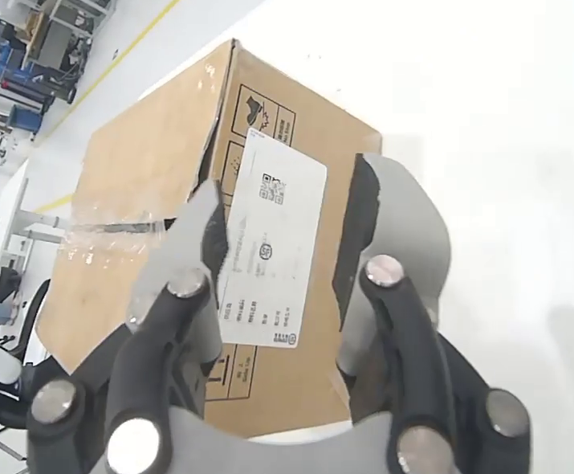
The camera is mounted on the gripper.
Question: From where the camera sits, does point (366, 63) lie nearer than point (559, 41)?
Answer: No

Question: Which is more close to camera, point (441, 245) or point (462, 268)? Tell me briefly.
Answer: I'd say point (441, 245).

Question: Say whether point (276, 315) is located less than 0.15 m from the camera that shot this.
Answer: No

Question: Range to point (187, 224)? Measure in m. Tell me briefly.
Answer: That's 0.106 m.

